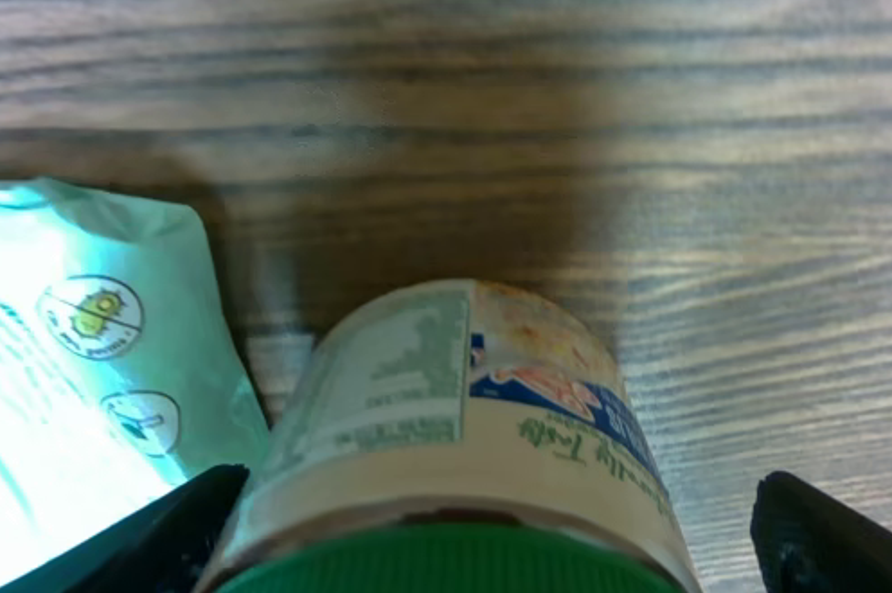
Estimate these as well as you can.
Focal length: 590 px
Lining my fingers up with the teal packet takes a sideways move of 63mm to the left.
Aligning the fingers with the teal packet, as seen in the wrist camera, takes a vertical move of 17mm up.
